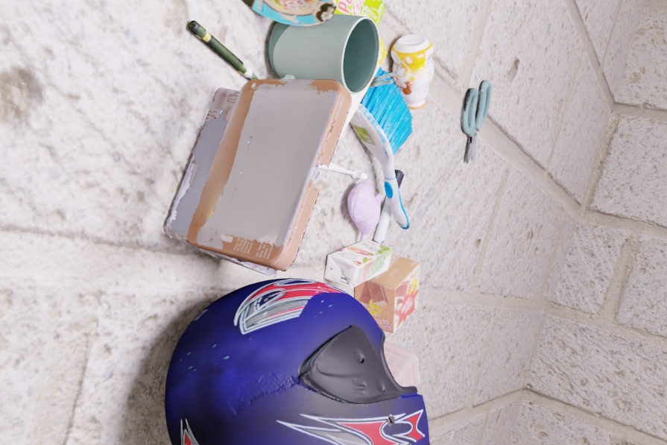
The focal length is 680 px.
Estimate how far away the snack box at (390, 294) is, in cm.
116.3
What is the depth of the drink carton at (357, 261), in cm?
107.1
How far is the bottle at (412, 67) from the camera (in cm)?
103.8
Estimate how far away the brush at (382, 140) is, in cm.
105.0
